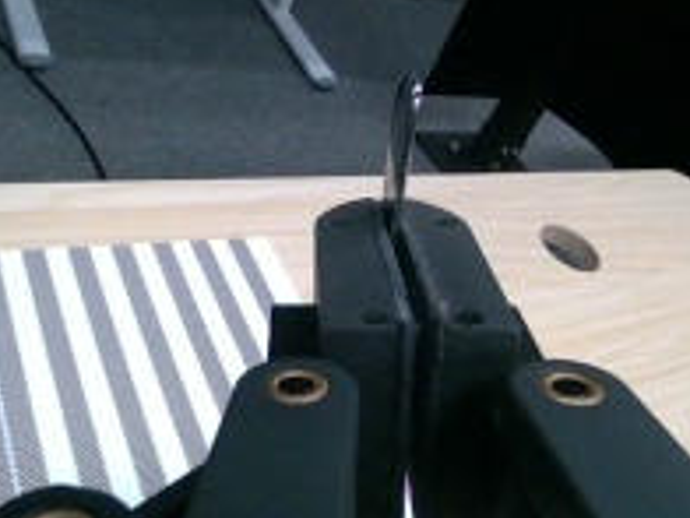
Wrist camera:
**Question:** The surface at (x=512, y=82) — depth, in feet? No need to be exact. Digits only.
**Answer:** 6

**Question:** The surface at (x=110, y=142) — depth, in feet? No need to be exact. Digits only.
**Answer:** 5

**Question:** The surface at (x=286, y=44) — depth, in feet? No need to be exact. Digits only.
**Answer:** 7

